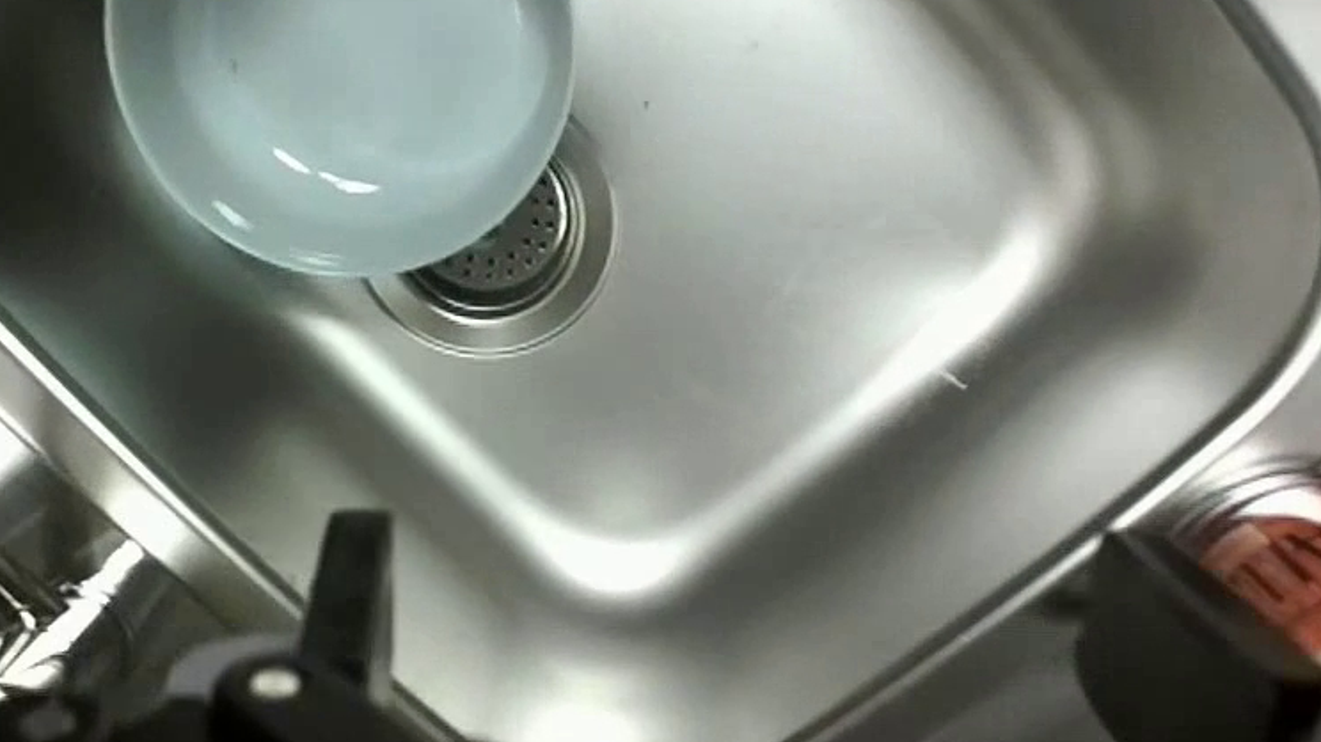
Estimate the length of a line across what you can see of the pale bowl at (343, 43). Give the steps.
True span ≈ 17.6 cm
Edge pixels: (105, 40), (572, 40)
Span in the image = 572 - 105 = 467 px
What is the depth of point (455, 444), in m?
0.60
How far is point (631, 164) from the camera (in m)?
0.55
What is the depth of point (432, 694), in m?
0.51
